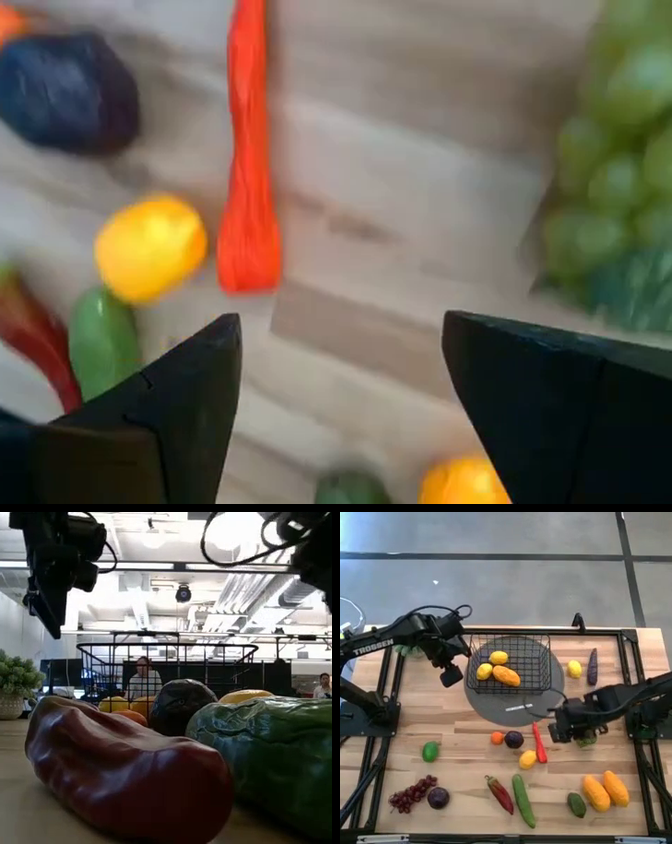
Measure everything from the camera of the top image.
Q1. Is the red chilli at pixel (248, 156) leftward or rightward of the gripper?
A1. Left

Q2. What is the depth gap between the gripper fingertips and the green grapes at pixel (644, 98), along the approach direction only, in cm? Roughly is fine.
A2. 3 cm

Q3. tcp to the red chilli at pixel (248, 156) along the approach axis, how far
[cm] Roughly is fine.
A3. 11 cm

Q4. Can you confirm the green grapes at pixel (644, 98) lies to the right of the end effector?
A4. Yep

